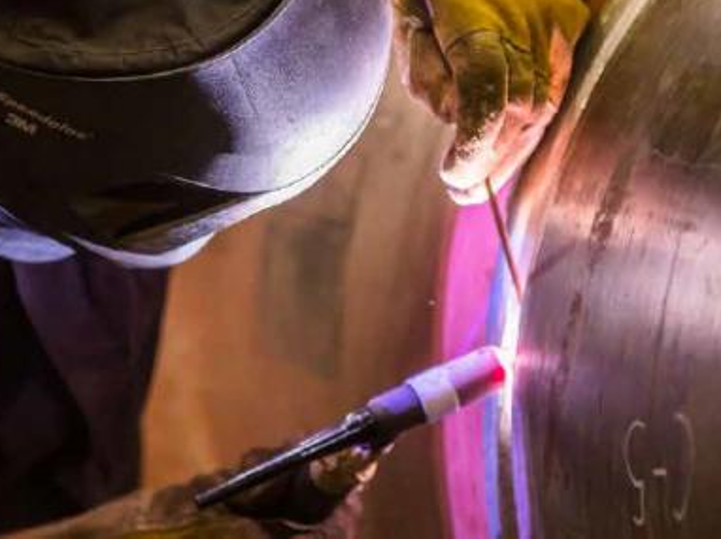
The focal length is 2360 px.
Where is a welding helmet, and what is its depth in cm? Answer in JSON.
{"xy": [157, 119], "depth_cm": 124.1}
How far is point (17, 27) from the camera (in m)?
1.226
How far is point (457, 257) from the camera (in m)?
1.353
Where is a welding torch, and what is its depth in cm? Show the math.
Pixel: (380, 419)
Opposite edges: (195, 502), (504, 362)
Apparent span = √((504 − 195)² + (502 − 362)²) = 339 px
Actual span ≈ 18.4 cm
Depth = focal length × actual span ÷ apparent span = 2360 × 18.4 ÷ 339 = 128.1 cm
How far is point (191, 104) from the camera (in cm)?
123.7
